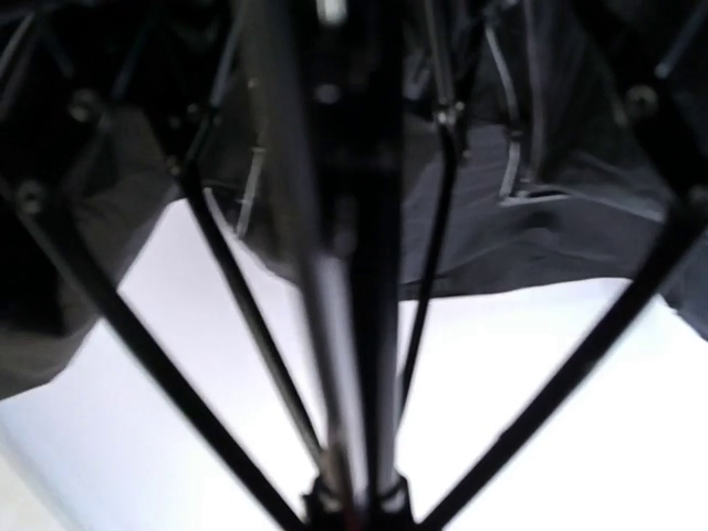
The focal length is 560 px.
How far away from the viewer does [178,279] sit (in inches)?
18.17

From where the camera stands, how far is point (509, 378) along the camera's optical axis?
0.436m

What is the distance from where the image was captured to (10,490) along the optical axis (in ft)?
1.571

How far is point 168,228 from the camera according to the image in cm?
45.2

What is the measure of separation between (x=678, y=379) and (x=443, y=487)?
0.219m

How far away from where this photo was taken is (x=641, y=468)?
440mm

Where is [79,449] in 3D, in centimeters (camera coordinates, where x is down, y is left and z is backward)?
(18.9, 27.7, -53.2)

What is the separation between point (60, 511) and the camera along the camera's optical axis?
51.2cm

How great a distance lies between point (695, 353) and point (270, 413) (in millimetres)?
357

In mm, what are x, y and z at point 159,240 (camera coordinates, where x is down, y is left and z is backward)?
(-21, 157, -456)

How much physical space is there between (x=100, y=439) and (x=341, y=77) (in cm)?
55.8

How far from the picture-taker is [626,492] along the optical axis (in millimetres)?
448

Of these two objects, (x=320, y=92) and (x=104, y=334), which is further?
(x=104, y=334)

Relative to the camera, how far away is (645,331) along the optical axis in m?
0.408

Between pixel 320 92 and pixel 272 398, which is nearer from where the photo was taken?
pixel 320 92

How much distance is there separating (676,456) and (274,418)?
0.351m

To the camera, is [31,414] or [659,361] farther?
[31,414]
